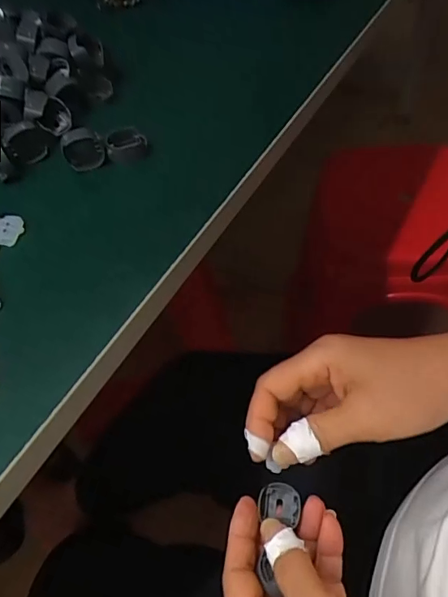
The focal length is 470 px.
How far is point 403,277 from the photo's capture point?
26.97 inches

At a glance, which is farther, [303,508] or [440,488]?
[440,488]

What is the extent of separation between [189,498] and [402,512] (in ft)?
0.936

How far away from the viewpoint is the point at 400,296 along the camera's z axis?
70.9 centimetres

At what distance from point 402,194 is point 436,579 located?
61.8 centimetres

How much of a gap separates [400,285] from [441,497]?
1.387ft

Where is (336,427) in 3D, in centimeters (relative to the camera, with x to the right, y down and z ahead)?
(6.3, 7.3, 26.3)

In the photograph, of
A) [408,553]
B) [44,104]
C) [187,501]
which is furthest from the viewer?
[187,501]

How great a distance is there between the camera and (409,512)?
0.336m

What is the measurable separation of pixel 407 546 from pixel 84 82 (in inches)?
16.91

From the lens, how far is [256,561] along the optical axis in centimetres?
27.1

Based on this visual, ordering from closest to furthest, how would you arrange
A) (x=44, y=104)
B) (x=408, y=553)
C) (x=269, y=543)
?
1. (x=269, y=543)
2. (x=408, y=553)
3. (x=44, y=104)

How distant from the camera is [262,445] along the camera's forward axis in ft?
0.892

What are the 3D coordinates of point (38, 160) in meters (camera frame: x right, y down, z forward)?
(-0.139, -0.104, 0.351)

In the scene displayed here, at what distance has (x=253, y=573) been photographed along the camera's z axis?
0.265m

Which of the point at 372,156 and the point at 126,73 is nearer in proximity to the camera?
the point at 126,73

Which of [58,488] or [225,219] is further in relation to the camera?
[58,488]

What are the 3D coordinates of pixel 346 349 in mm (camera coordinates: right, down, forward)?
(71, 29, 271)

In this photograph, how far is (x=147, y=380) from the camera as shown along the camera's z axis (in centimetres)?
60.0

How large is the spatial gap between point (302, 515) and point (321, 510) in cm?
1.2

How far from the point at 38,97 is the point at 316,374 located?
0.289 meters

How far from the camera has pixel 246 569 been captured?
0.868 ft

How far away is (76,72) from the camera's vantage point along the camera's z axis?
0.385 metres
